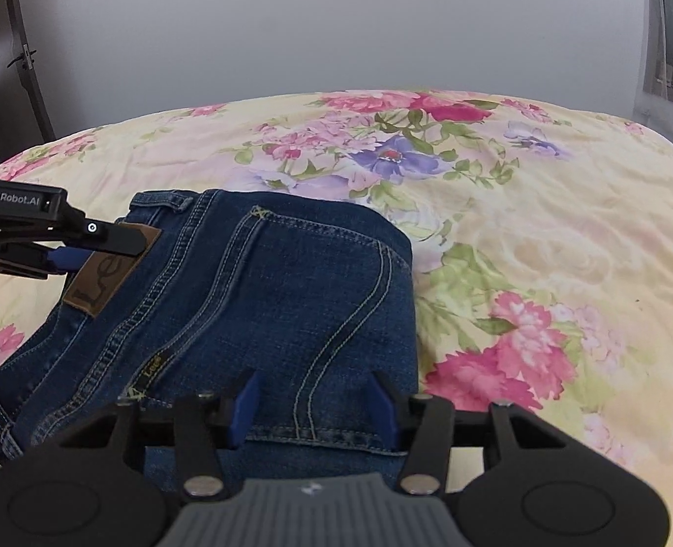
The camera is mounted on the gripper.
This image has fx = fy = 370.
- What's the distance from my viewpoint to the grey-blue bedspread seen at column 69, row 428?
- There isn't a grey-blue bedspread in this view.
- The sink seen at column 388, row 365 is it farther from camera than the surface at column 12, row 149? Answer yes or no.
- This photo doesn't show any sink.
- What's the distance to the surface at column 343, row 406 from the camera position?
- Seen from the camera, the surface at column 343, row 406 lies at a depth of 0.5 ft.
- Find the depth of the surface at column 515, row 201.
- The photo places the surface at column 515, row 201 at a depth of 1.0 ft.
